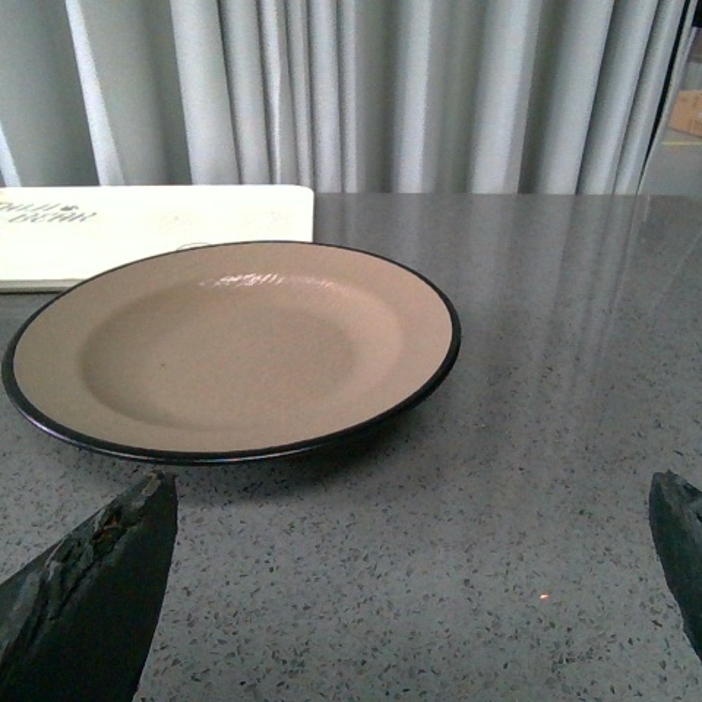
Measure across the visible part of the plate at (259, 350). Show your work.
Physical span ≈ 21.2 cm
Opposite edges: (3, 378), (458, 327)
Apparent span = √((458 − 3)² + (378 − 327)²) = 458 px
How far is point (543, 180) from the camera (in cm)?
73.4
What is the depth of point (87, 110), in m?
0.665
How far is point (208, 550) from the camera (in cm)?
23.2
